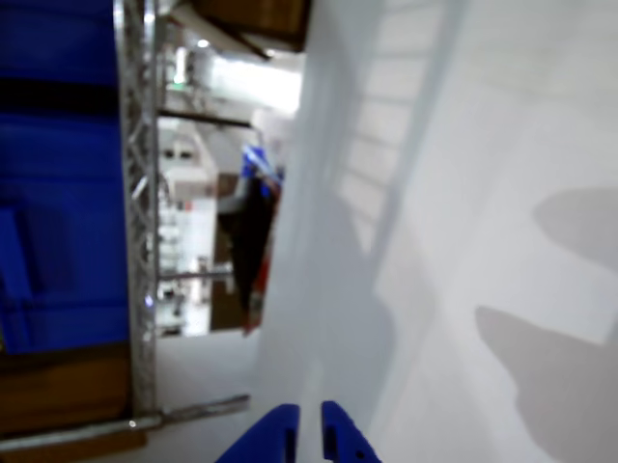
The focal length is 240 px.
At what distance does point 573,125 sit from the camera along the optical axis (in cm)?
10.0

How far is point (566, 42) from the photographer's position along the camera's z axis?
9.8 cm
